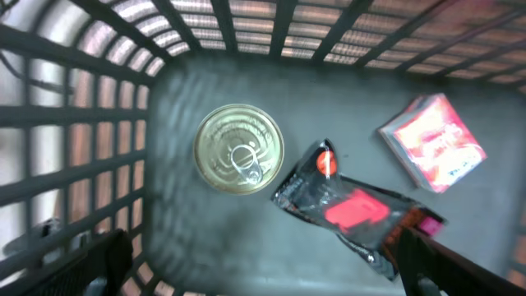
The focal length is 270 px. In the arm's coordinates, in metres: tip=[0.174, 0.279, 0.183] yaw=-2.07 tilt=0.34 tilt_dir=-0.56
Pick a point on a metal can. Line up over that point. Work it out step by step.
Metal can: pixel (238, 142)
Going straight down, the gripper lands at: (259, 170)
Offset right in the picture: about -0.017 m
Offset up in the picture: about 0.024 m
Picture right, in the arm's axes = (cos(yaw), sin(yaw)) = (cos(-2.07), sin(-2.07)) = (-0.479, -0.878)
Picture up, in the arm's axes = (-sin(yaw), cos(yaw)) = (0.878, -0.479)
Move = offset right * picture right + offset up * picture up = -0.017 * (-0.479, -0.878) + 0.024 * (0.878, -0.479) = (0.029, 0.003) m
New position = tip + move = (0.174, 0.279) + (0.029, 0.003) = (0.203, 0.282) m
Length of the move = sqrt(0.029^2 + 0.003^2) = 0.029 m
Lined up already (within 0.02 m)? 0.029 >= 0.02, so no
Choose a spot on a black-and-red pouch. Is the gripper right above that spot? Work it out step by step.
Black-and-red pouch: pixel (366, 212)
Going straight down, the gripper lands at: (259, 170)
Offset right in the picture: about 0.099 m
Offset up in the picture: about -0.042 m
Picture right, in the arm's axes = (cos(yaw), sin(yaw)) = (cos(-2.07), sin(-2.07)) = (-0.479, -0.878)
Picture up, in the arm's axes = (-sin(yaw), cos(yaw)) = (0.878, -0.479)
Move = offset right * picture right + offset up * picture up = 0.099 * (-0.479, -0.878) + (-0.042) * (0.878, -0.479) = (-0.084, -0.067) m
New position = tip + move = (0.174, 0.279) + (-0.084, -0.067) = (0.090, 0.212) m
Length of the move = sqrt((-0.084)^2 + (-0.067)^2) = 0.107 m
Lined up (within 0.02 m)? 0.107 >= 0.02, so no
